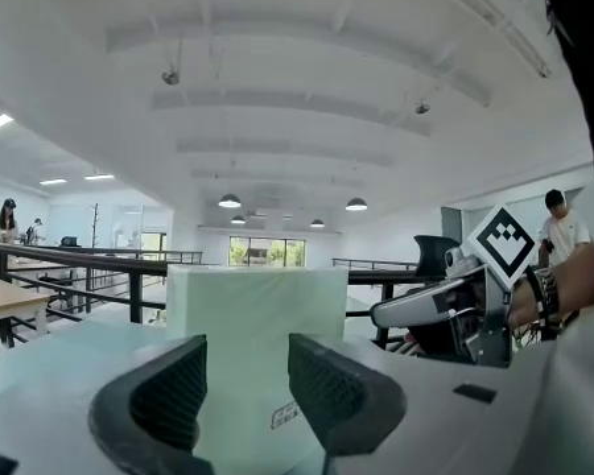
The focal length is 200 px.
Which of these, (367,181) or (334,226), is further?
(334,226)

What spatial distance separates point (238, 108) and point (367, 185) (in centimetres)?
467.4

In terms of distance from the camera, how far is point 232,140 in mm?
4211

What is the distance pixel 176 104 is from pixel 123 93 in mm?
1020

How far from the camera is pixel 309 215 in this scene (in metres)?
7.457

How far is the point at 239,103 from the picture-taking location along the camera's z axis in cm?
300.6

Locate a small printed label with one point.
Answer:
[283, 416]

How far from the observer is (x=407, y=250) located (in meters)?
5.185

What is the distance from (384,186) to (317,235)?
2.920m

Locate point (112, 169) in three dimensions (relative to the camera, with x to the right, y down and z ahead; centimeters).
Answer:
(-259.4, -104.1, 199.6)

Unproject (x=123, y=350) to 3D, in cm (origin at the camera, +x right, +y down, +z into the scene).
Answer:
(-52.8, 37.0, 41.7)

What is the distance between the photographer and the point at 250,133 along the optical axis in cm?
405.4

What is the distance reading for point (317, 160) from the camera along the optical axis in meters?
5.099

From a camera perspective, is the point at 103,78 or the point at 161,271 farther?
the point at 103,78

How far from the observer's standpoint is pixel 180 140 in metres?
3.902

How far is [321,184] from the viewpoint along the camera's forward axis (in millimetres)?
6051

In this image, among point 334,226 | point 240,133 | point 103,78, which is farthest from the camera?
point 334,226

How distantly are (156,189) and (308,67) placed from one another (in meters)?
3.714
